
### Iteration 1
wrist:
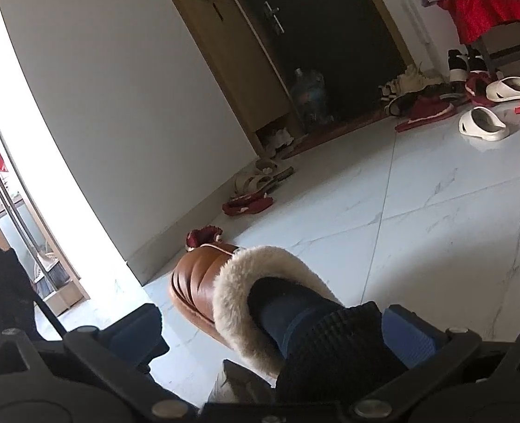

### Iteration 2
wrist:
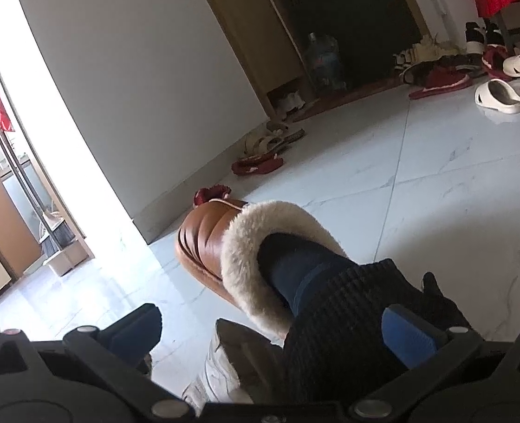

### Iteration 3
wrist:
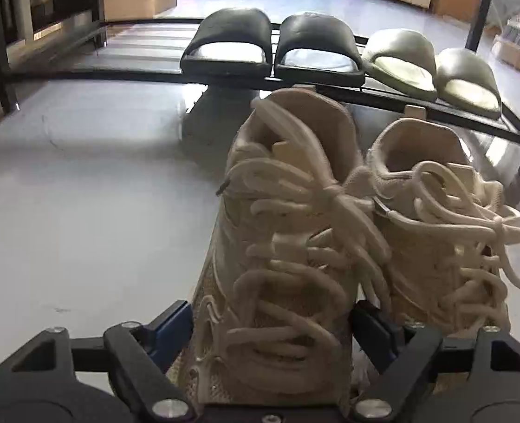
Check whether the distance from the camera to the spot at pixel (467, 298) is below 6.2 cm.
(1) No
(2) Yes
1
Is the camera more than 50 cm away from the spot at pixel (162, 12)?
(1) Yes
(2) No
1
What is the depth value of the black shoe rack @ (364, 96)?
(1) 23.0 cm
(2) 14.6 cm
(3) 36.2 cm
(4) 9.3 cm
3
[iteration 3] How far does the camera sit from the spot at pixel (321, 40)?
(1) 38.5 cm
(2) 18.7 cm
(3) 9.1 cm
1
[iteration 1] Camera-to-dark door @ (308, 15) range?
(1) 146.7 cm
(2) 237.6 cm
2
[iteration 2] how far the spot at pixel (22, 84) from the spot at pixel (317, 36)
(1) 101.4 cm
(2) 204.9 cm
2
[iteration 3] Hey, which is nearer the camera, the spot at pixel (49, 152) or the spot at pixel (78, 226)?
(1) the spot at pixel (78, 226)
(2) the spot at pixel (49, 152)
1
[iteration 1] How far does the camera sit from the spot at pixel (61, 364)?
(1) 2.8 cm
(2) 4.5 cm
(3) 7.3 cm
3
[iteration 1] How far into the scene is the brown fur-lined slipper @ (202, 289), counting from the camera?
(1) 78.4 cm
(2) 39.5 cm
2
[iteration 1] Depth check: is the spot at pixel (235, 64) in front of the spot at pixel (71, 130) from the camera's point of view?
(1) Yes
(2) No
2
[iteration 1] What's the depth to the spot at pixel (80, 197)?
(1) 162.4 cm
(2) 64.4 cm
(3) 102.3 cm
3
